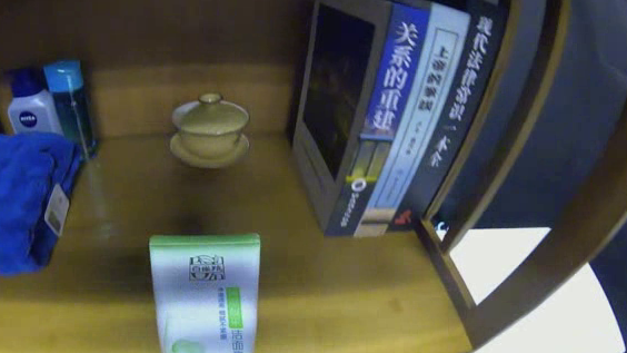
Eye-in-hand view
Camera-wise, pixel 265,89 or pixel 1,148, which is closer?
pixel 1,148

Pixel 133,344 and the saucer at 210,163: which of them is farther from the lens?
saucer at 210,163

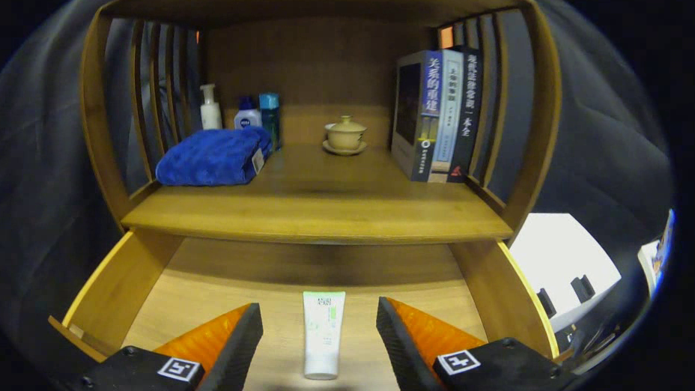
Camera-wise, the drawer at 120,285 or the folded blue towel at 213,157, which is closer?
drawer

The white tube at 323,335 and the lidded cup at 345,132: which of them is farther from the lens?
lidded cup

